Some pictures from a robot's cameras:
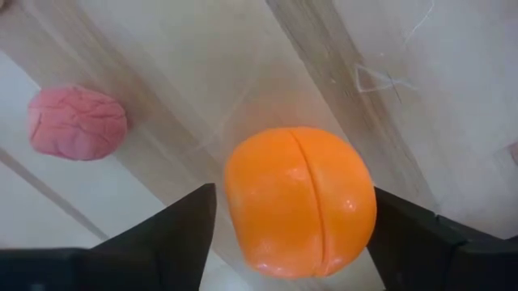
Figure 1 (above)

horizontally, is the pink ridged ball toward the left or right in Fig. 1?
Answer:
left
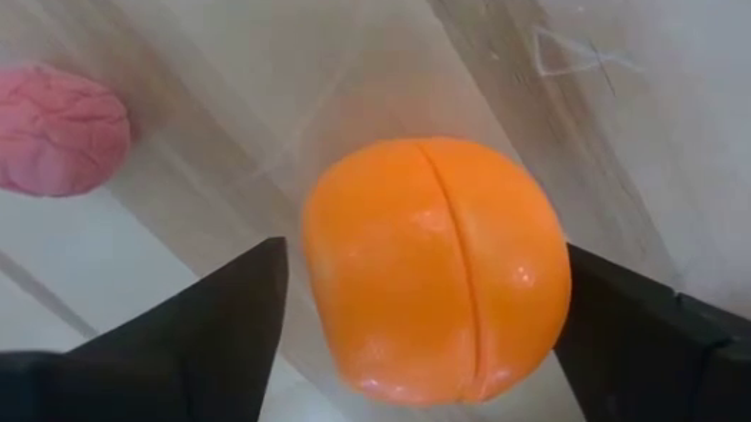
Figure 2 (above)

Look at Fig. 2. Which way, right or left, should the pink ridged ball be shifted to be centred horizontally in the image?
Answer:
right
